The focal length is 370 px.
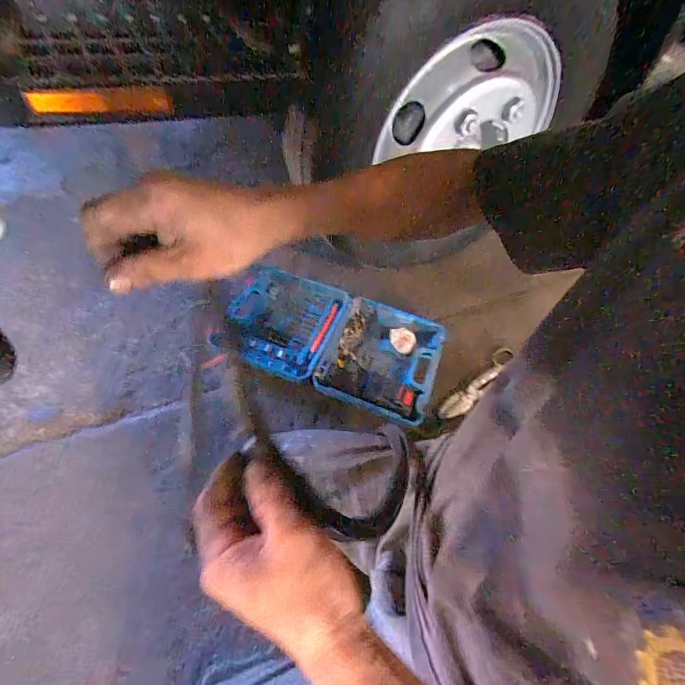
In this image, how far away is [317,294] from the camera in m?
0.934

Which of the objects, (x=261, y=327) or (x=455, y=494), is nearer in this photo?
(x=455, y=494)

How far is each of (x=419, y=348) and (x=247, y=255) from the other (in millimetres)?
655

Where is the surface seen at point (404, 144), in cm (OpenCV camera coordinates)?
(12.5, -39.7, 74.8)

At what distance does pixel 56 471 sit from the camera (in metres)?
0.659

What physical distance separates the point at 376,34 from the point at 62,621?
98.6 centimetres

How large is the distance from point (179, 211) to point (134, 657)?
2.108 feet

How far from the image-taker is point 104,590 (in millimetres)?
580

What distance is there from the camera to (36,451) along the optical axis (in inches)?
26.58

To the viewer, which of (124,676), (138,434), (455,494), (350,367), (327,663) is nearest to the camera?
(327,663)

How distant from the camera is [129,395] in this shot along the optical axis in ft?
2.529

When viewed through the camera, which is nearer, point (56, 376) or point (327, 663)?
point (327, 663)

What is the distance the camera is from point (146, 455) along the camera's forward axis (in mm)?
682

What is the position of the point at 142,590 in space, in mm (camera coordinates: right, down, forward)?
(-314, 389, 582)

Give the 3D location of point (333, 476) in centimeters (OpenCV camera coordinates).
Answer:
(-1.2, 18.3, 50.7)

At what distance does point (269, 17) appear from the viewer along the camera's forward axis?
433mm

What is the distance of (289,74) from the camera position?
1.820 ft

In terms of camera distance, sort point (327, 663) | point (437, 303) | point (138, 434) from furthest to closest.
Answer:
point (437, 303)
point (138, 434)
point (327, 663)

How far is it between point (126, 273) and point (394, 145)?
66.4 cm

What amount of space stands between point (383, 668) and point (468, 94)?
81.6cm

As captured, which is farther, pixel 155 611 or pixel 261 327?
pixel 261 327

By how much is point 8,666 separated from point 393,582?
56.4 centimetres

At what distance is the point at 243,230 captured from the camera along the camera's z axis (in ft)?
0.839
